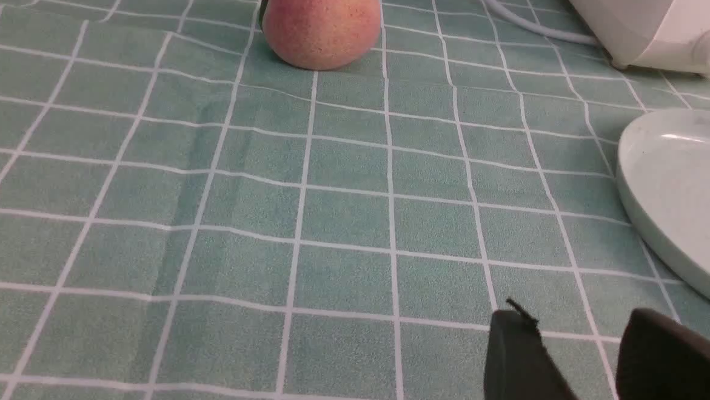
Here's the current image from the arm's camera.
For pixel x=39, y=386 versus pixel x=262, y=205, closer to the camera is pixel x=39, y=386.
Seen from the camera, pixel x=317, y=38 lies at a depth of 336 millimetres.
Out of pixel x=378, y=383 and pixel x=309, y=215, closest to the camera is pixel x=378, y=383.
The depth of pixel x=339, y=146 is 311 millimetres.
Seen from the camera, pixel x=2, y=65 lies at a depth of 299 millimetres.
